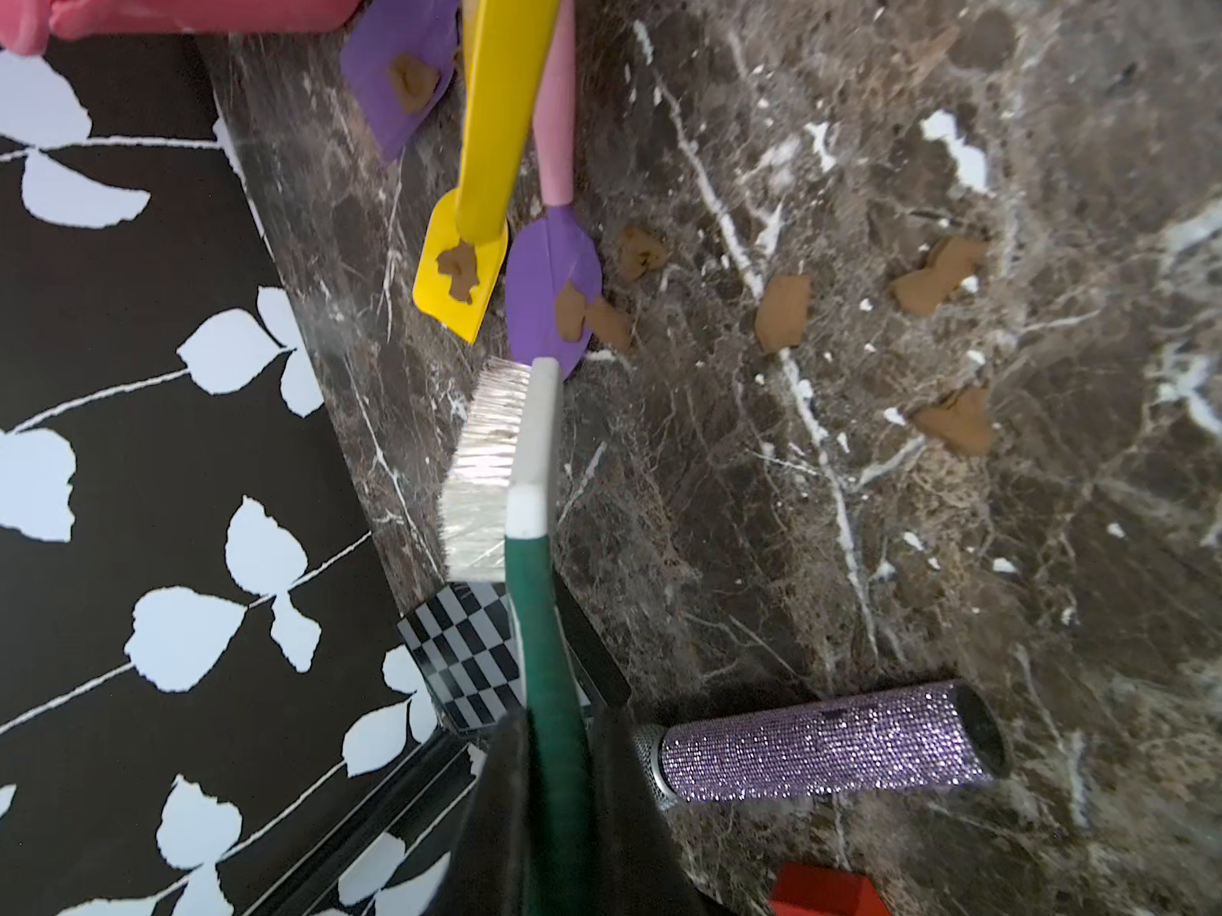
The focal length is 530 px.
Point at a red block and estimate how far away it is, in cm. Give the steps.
Position in the image: (816, 892)
Edge pixels: (773, 891), (875, 891)
Span in pixels = 875 − 773 = 102 px
True span ≈ 5.9 cm
Distance = focal length × true span ÷ span in pixels = 530 × 5.9 ÷ 102 = 30.7 cm
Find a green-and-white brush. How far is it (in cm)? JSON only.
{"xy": [501, 479], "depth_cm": 13.1}
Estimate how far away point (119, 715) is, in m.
0.486
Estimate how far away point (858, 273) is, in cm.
21.3
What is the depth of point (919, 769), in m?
0.227
